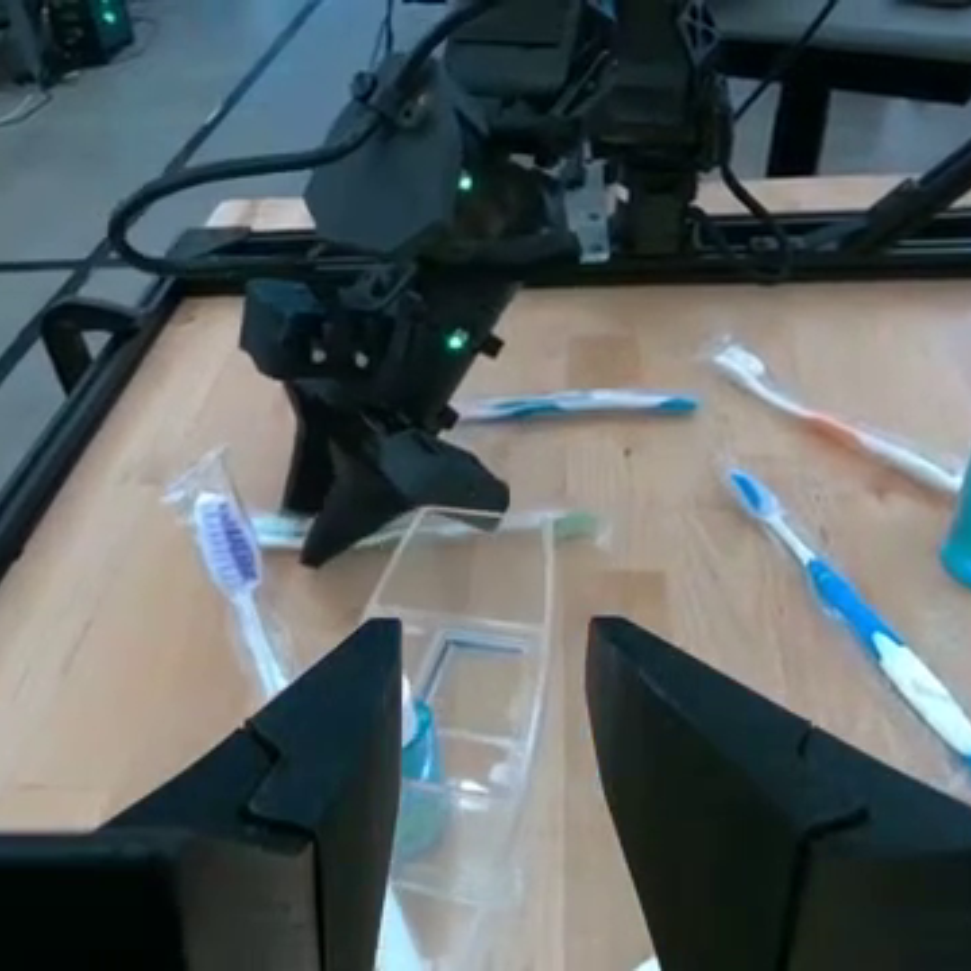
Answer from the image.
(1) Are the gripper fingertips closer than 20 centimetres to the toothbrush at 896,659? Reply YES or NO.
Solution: NO
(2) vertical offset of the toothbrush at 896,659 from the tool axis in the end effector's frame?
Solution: 13.4 centimetres down
